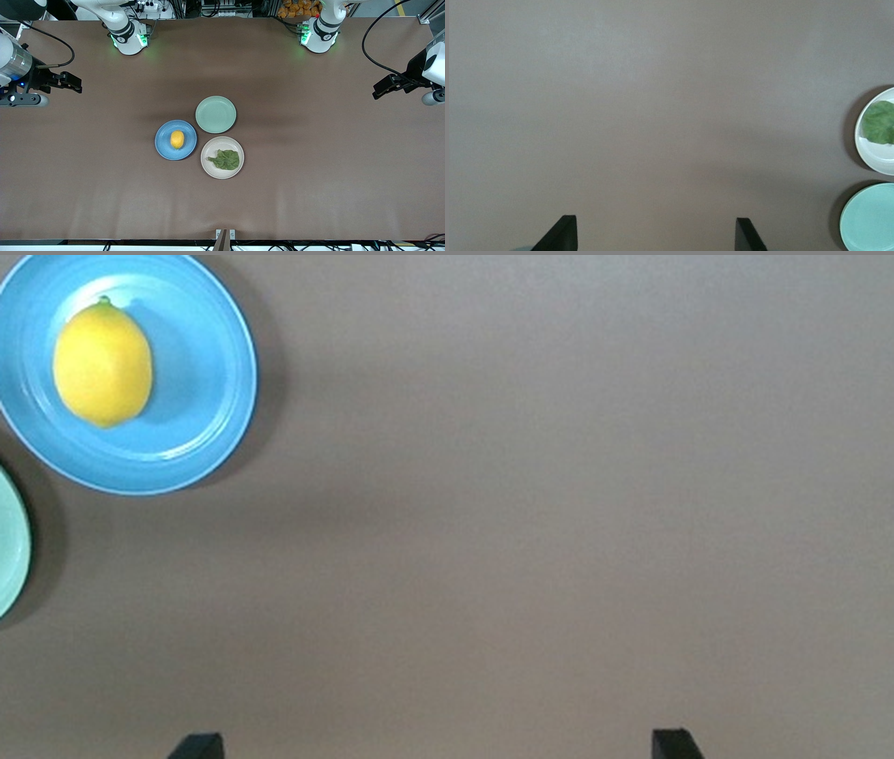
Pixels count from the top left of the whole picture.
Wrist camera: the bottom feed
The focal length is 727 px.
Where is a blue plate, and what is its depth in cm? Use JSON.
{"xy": [206, 409], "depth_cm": 56.7}
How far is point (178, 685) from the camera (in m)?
0.642
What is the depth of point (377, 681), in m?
0.647
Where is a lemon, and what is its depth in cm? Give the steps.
Location: (103, 368)
Opposite edges: (66, 405), (140, 329)
Size in pixels = √((140 − 66)² + (405 − 329)²) = 106 px
Real size ≈ 7.8 cm
Distance from the camera = focal length × real size / size in pixels = 727 × 7.8 / 106 = 53.5 cm
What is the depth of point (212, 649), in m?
0.634
